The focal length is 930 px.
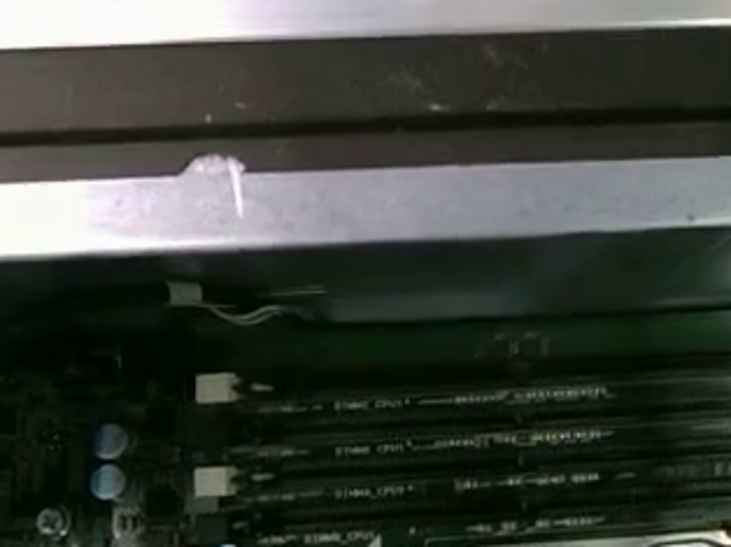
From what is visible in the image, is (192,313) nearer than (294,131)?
No

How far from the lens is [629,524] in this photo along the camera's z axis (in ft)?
0.705

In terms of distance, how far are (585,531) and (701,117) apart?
0.157 m

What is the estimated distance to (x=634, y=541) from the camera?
21.4cm

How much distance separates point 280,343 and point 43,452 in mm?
61

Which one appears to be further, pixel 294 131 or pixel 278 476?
pixel 278 476

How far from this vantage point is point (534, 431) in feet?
0.723

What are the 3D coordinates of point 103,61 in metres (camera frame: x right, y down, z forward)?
(-0.022, -0.018, 0.083)

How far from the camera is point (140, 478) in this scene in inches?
8.95

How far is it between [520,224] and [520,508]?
6.01 inches

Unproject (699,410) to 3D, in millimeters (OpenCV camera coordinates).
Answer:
(81, 34, 218)

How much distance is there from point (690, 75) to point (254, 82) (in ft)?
0.126

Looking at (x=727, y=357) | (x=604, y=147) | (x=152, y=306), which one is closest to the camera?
(x=604, y=147)

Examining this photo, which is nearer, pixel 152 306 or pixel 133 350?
pixel 152 306

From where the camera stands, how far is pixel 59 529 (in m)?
0.225

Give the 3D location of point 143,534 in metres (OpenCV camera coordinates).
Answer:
(-0.051, 0.060, 0.225)

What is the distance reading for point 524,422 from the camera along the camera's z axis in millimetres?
221

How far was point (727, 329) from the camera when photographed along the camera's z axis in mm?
215

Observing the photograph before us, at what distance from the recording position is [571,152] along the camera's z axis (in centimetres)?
8.0

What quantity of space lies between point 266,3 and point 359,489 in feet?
0.451

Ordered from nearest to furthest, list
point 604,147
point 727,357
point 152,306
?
point 604,147, point 152,306, point 727,357

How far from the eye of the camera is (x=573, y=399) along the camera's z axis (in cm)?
22.1

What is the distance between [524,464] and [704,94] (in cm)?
15.4
